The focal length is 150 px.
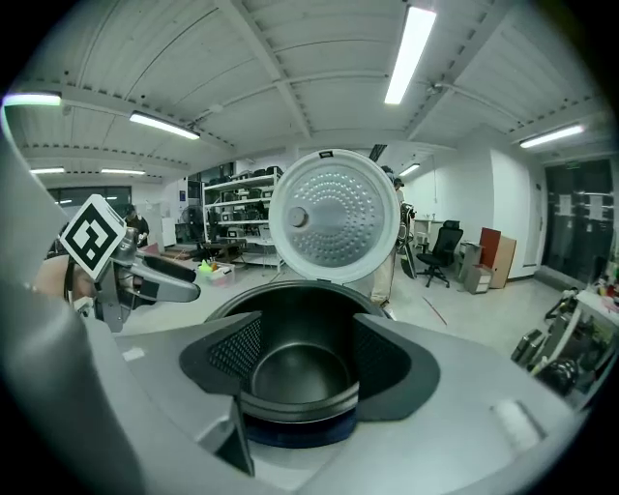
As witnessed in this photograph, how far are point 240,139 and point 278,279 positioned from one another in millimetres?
3117

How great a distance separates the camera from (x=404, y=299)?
169.6 cm

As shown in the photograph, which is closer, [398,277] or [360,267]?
[360,267]

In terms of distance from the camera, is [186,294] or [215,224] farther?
[215,224]

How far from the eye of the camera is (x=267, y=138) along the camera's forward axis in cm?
280.2

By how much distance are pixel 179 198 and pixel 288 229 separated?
23.756 feet

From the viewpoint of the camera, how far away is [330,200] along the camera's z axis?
0.283 meters

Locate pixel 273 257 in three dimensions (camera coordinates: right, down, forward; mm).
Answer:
(-721, 305, 3055)

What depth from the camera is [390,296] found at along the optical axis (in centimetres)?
180.8

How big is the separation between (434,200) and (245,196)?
15.375 ft

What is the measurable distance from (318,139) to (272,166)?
1.128 m

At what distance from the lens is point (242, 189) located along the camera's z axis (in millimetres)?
3306

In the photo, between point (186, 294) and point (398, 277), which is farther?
point (398, 277)

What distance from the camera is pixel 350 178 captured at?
26.0cm

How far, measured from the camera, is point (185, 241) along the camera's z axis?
5081mm

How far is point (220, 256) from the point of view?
2.633 metres

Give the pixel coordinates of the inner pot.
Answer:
(301, 372)

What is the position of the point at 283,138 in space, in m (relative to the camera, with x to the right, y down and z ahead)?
(-0.498, -2.240, 2.725)
